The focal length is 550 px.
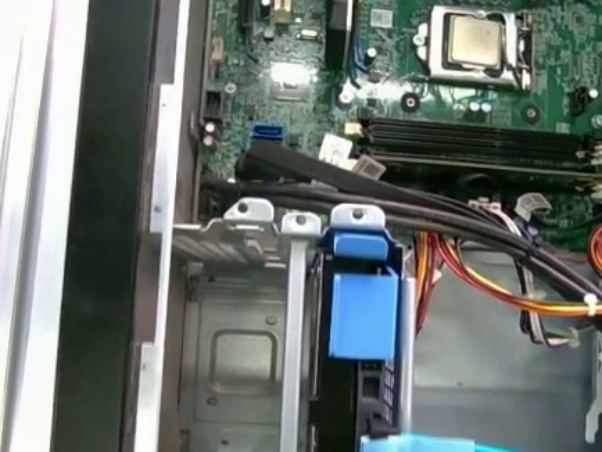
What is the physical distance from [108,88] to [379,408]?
0.409ft

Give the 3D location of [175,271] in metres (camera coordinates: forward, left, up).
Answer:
(0.288, 0.064, -0.024)

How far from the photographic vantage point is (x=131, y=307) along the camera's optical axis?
0.154 m

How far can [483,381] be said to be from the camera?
12.54 inches

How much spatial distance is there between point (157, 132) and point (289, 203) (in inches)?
3.73

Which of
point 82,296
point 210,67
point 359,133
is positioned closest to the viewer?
point 82,296

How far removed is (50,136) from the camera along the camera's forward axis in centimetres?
34.1

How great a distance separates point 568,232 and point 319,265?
20.7 cm

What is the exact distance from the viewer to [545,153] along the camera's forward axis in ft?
1.044

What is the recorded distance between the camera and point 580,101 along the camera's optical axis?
1.050ft

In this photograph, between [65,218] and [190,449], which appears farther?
[65,218]

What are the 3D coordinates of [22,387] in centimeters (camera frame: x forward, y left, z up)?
(31.8, 15.7, -9.2)

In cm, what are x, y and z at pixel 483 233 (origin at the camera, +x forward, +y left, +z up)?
(25.3, -8.6, -0.4)

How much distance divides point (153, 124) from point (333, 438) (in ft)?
0.359

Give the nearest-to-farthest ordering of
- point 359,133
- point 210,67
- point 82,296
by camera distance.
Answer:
point 82,296 < point 359,133 < point 210,67

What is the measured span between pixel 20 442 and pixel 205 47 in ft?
0.814

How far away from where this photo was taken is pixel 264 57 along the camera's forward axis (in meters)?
0.330

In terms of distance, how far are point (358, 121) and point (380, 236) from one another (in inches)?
5.74

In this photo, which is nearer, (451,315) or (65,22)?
(451,315)

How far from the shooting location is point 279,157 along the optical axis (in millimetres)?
257

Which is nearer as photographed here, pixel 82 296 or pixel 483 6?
pixel 82 296

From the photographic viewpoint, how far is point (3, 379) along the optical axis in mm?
319

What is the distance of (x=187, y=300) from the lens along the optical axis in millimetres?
323
